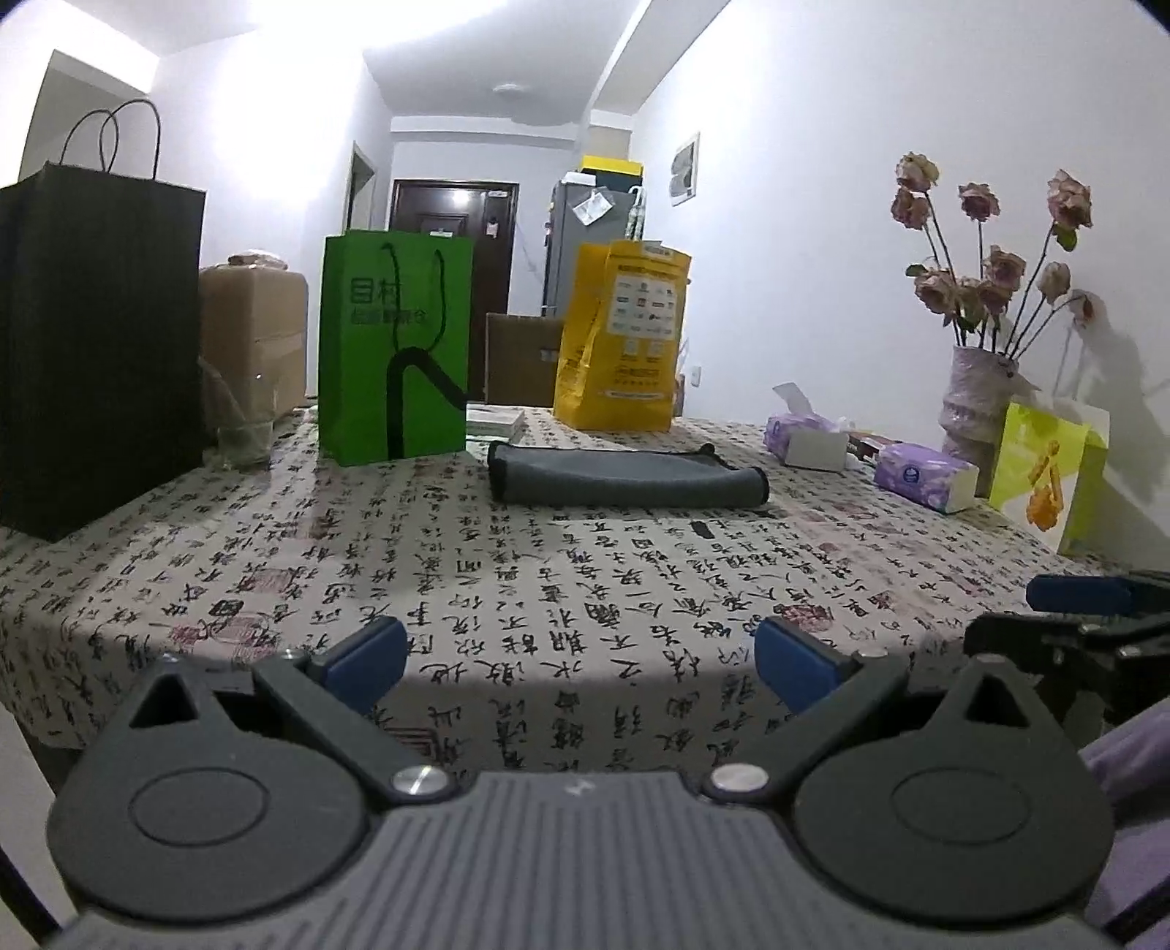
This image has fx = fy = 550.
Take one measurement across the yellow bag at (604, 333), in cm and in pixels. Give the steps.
Actual size ≈ 19.2 cm
Opposite edges: (564, 329), (679, 343)
Apparent size = √((679 − 564)² + (343 − 329)²) = 116 px
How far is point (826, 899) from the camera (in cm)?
3.7
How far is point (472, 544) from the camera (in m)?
0.427
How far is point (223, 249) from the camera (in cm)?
236.9
